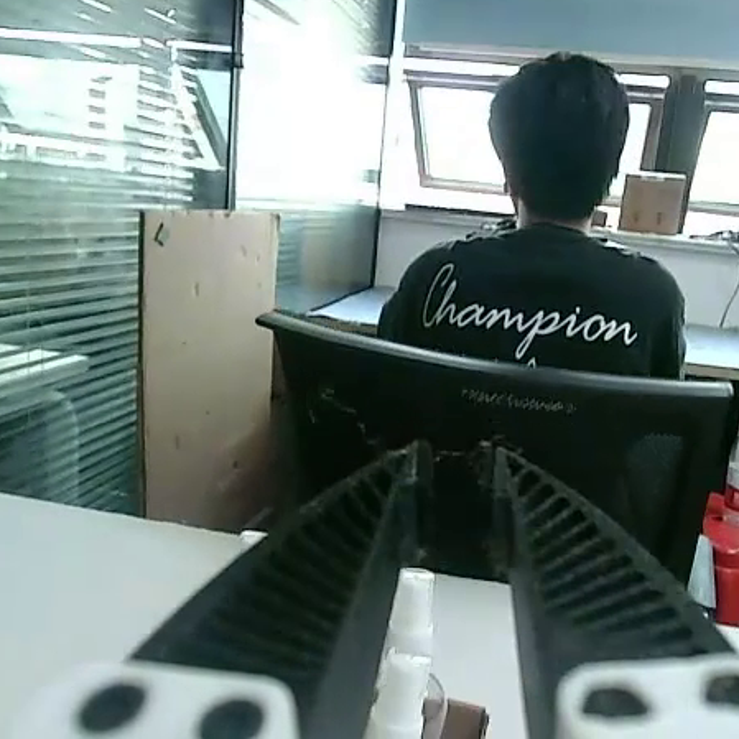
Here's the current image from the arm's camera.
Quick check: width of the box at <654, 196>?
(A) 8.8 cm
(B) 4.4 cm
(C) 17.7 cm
C
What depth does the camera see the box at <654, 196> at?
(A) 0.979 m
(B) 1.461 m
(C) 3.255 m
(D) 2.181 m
D
